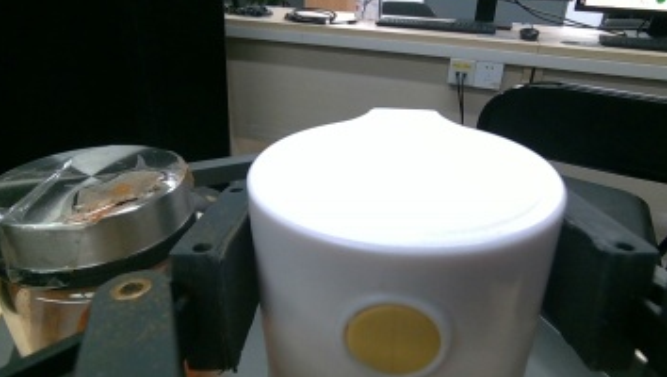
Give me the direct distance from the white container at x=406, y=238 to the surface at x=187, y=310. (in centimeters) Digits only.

3.9

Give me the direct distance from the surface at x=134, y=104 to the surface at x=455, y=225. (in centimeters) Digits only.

165.6

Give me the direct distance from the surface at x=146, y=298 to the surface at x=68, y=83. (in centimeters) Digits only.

163.3

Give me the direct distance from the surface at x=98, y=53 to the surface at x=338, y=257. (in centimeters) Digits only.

164.4

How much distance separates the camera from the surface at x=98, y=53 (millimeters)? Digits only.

1422

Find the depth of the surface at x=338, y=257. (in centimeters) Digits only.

6.2

